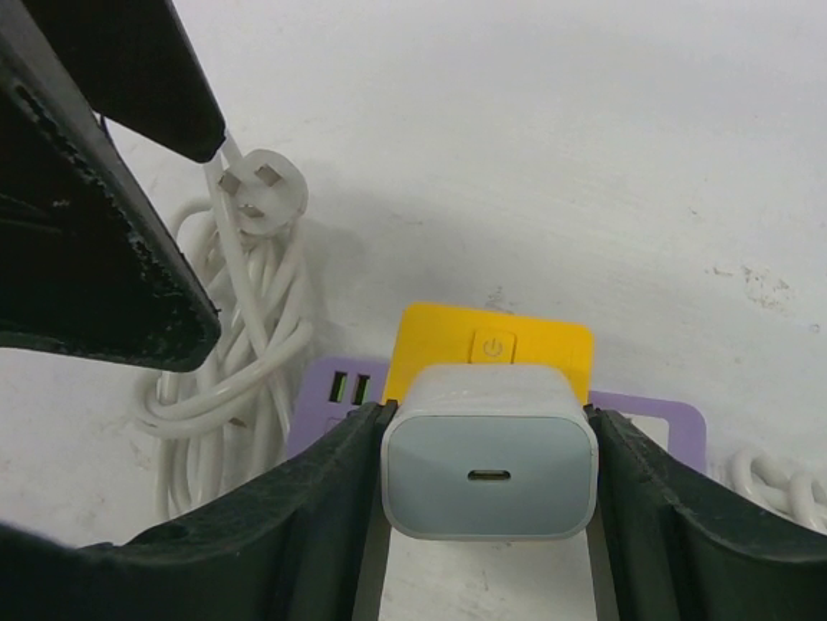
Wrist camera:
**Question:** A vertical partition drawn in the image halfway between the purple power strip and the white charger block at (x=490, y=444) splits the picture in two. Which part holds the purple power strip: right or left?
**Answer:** left

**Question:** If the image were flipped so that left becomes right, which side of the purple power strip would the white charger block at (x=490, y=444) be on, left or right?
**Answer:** left

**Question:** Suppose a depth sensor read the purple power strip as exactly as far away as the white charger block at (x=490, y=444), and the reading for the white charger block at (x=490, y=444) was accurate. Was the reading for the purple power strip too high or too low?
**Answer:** too low

